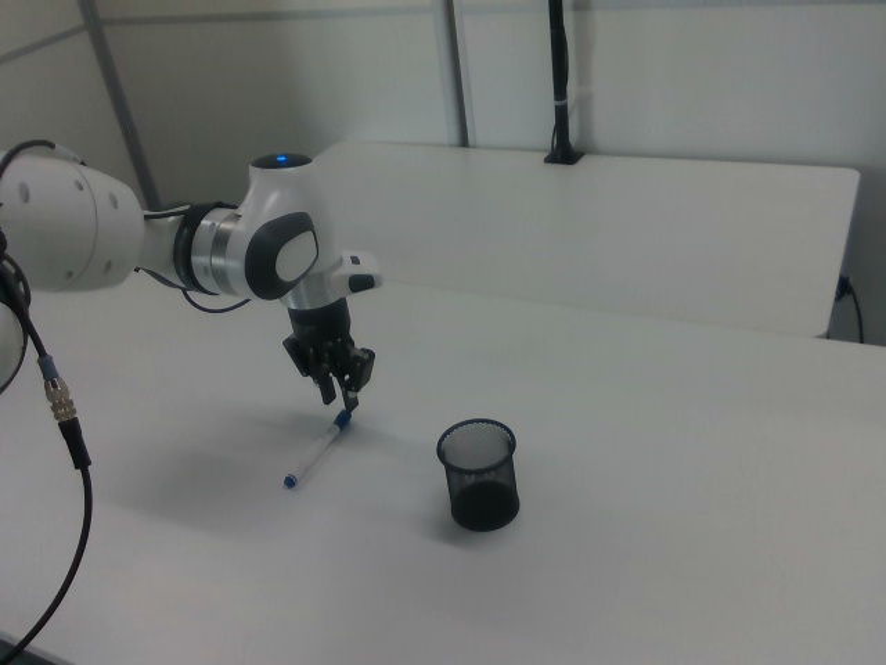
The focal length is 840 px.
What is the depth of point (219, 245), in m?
0.894
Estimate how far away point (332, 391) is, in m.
1.158
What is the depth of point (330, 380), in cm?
114.7
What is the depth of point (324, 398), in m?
1.147
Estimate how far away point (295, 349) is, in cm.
112.0
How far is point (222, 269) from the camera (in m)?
0.897
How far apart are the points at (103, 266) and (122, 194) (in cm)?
6.4
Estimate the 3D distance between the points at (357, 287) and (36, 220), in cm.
44.6
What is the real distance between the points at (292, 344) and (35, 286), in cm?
47.3
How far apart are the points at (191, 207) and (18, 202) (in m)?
0.334
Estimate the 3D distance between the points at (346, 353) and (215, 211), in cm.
25.1
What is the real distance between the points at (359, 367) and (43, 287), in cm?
45.2
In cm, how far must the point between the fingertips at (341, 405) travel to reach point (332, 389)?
2.4
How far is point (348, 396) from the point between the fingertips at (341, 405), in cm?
3.5
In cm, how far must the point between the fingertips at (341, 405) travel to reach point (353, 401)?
3.6
